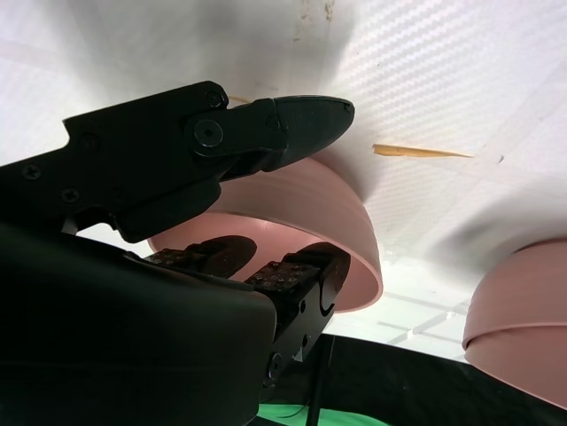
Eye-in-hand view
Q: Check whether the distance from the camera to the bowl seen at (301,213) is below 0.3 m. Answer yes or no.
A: Yes.
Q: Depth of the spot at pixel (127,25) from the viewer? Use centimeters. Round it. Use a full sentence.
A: The spot at pixel (127,25) lies at roughly 14 cm from the camera.
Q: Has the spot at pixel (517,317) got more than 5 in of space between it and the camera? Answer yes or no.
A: Yes.
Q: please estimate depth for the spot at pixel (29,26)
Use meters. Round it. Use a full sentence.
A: The distance from the camera to the spot at pixel (29,26) is 0.15 m.
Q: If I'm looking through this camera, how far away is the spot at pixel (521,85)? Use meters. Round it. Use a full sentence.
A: From the lens, the spot at pixel (521,85) is about 0.13 m away.
